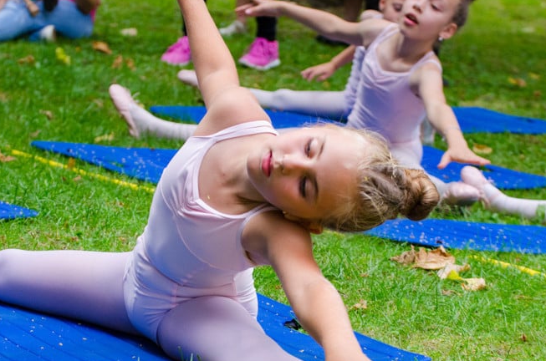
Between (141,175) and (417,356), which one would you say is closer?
(417,356)

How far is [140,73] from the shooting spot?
1588 centimetres

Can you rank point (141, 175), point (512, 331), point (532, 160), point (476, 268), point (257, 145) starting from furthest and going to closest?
point (532, 160) → point (141, 175) → point (476, 268) → point (512, 331) → point (257, 145)

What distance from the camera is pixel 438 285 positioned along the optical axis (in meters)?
8.08

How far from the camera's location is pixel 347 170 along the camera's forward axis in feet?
17.1

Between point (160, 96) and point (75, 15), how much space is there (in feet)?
11.5

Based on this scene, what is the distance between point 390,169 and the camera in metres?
5.31

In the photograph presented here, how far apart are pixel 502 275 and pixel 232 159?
114 inches

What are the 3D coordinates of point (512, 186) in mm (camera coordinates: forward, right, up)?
(11844, 1412, -37)

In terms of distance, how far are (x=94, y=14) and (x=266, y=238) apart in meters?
13.2

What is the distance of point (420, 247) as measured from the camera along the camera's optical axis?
8.97 meters

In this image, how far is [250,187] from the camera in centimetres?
556

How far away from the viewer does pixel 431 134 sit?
13983 millimetres

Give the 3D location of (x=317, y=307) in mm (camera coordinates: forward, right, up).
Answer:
(4969, 110, -316)

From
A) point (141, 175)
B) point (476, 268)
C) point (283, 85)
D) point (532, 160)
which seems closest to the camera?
point (476, 268)

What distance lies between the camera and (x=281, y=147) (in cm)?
529

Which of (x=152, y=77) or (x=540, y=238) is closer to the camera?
(x=540, y=238)

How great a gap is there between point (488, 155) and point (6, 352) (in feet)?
26.5

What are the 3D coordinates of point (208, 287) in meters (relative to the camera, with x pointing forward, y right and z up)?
(6.08, -0.20, -0.32)

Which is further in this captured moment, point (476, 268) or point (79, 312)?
point (476, 268)

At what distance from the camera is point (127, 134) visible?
41.1ft

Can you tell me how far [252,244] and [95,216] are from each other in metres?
3.52

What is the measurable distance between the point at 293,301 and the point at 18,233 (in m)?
3.46
